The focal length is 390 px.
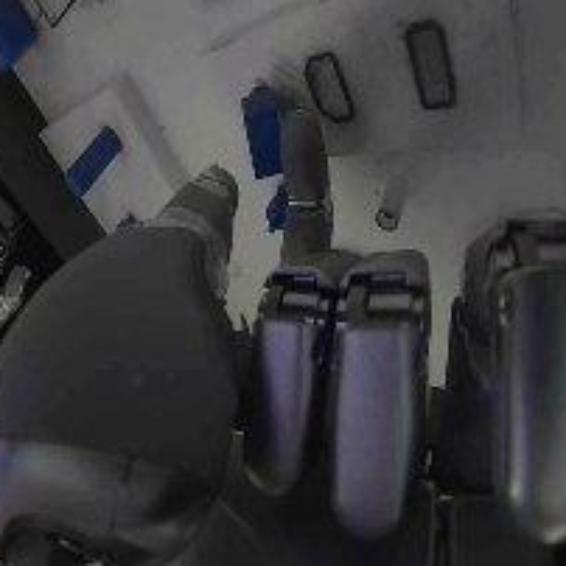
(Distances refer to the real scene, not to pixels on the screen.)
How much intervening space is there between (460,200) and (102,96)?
0.626ft

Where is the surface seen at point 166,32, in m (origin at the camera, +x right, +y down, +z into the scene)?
(-0.052, -0.092, 0.154)

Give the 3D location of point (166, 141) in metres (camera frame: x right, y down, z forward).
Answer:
(-0.068, -0.066, 0.209)

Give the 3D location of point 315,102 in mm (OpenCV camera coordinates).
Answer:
(13, -53, 134)

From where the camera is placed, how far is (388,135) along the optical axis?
0.423 feet

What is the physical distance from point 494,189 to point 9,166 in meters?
0.586

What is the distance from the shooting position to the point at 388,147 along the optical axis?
0.435 feet

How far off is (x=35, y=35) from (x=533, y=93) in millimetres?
276

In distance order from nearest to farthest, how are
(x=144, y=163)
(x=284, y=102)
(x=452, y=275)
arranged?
(x=284, y=102)
(x=452, y=275)
(x=144, y=163)

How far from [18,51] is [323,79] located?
8.03 inches

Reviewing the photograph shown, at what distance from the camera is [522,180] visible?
0.121m

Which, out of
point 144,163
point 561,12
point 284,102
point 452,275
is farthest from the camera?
point 144,163

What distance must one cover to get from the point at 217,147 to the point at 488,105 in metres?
0.133

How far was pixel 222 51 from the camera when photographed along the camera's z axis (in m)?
0.137

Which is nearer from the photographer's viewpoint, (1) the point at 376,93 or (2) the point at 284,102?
(1) the point at 376,93

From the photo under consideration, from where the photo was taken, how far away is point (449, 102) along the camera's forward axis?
0.357 feet

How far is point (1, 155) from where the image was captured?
1.454ft

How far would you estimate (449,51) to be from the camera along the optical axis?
9.8 centimetres

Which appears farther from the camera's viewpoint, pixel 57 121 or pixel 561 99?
pixel 57 121

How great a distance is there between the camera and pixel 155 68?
0.569 feet

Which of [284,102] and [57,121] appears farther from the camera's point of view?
[57,121]

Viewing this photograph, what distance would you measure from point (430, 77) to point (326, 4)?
0.037 m

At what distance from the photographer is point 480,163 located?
0.413 ft
